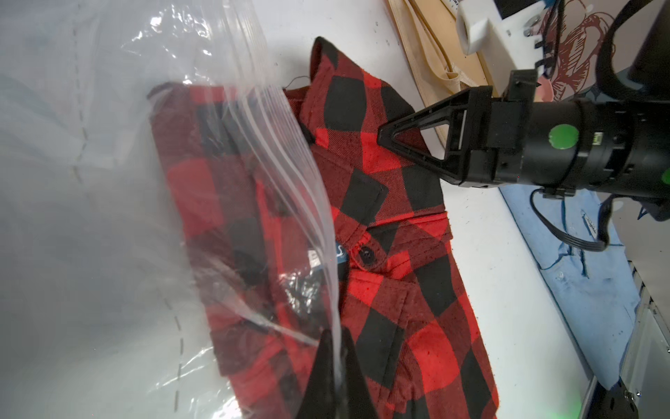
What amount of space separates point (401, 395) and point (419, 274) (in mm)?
77

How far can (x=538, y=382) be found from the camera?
10.57 inches

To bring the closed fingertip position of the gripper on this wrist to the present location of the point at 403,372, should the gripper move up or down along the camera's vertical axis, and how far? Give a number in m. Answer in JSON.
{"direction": "down", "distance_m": 0.057}

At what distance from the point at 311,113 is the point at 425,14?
26.5 cm

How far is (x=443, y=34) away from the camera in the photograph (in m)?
0.32

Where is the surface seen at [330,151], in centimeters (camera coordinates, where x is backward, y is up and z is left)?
(-17.4, 3.7, 0.2)

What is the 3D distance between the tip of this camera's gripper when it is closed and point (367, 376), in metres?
0.08

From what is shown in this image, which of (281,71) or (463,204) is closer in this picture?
(281,71)

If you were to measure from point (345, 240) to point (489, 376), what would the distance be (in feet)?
0.50

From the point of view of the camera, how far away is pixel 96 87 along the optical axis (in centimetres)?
12.8

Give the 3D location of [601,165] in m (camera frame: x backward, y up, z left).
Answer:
(-0.137, 0.021, -0.156)

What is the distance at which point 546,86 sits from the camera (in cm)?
40.9

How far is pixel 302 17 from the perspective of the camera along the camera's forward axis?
0.780ft

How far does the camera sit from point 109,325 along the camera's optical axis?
121 millimetres

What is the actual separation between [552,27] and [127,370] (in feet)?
2.13

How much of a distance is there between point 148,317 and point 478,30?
0.27 meters

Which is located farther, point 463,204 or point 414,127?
point 463,204

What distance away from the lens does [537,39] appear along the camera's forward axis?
0.16 m

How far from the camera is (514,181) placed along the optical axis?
0.15 meters

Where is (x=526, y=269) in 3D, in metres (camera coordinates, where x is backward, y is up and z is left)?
(-0.304, -0.078, -0.250)

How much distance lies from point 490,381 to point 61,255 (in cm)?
28.5

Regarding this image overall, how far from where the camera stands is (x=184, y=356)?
13.0 cm

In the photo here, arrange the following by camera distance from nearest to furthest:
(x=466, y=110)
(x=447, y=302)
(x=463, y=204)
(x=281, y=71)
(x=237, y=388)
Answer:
(x=237, y=388)
(x=466, y=110)
(x=447, y=302)
(x=281, y=71)
(x=463, y=204)

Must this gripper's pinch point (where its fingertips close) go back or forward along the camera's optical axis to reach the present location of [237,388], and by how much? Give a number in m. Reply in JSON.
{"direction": "forward", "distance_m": 0.037}

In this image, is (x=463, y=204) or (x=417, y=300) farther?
(x=463, y=204)

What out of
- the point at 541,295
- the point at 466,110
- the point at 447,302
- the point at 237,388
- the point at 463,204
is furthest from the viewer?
the point at 541,295

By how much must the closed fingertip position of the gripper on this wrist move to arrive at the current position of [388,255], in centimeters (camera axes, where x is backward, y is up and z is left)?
(-8.5, 1.4, -4.2)
